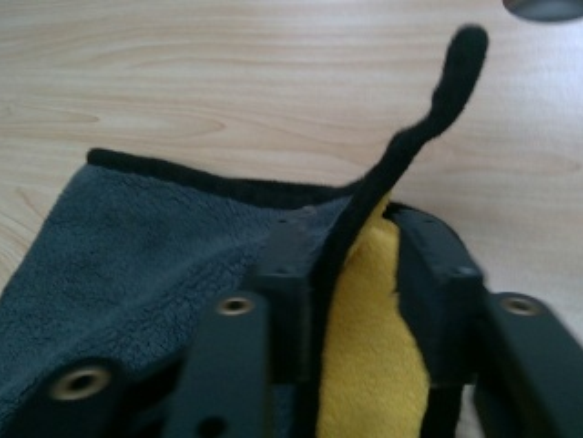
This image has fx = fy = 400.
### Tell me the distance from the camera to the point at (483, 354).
~6.5 centimeters

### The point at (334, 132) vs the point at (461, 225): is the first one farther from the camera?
yes

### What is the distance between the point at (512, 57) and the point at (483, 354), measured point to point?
~15.9 centimeters

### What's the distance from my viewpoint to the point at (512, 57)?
~17.2 centimeters

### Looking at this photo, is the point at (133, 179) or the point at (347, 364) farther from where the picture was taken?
the point at (133, 179)

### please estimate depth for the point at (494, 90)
~16.6 centimeters

